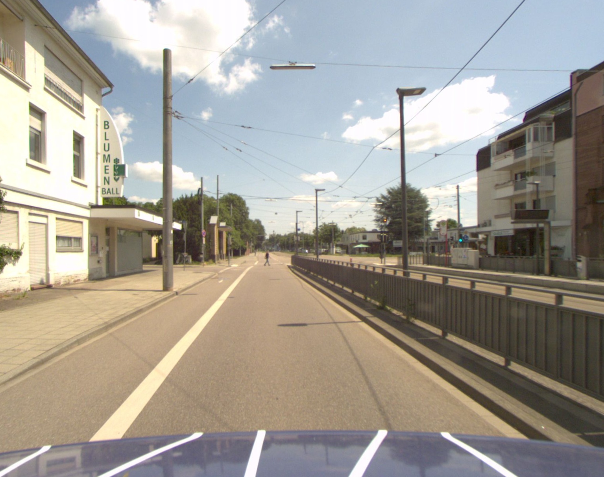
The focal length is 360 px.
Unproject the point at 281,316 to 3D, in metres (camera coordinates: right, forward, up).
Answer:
(-0.60, 9.28, -2.04)

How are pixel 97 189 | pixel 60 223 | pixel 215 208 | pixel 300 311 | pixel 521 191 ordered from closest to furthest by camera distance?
pixel 300 311 < pixel 60 223 < pixel 97 189 < pixel 521 191 < pixel 215 208

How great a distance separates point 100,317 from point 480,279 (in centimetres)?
1905

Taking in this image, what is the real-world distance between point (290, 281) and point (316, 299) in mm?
7187

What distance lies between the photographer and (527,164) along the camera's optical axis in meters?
33.5

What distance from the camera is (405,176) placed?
7706mm

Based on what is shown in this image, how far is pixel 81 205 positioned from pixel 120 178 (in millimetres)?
2445

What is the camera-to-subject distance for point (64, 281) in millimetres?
13566

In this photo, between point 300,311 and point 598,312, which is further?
point 598,312

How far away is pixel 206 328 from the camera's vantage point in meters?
7.54

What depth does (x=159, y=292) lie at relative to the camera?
43.7 feet

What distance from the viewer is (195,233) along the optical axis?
3452 centimetres

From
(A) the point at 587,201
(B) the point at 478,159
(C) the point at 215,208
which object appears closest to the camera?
(A) the point at 587,201

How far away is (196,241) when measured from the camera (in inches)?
1373

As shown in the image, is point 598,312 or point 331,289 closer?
point 598,312

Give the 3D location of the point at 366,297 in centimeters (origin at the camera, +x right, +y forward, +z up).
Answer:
(165, 995, -163)

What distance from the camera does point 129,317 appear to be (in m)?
8.25

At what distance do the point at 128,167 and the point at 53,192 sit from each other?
4582 millimetres

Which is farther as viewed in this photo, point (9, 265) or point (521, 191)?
point (521, 191)

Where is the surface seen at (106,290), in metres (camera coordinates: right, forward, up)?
(-7.93, 13.45, -2.10)

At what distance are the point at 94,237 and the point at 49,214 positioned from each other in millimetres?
3604

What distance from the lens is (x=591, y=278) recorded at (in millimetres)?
16706

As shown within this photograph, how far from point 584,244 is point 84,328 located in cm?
3367
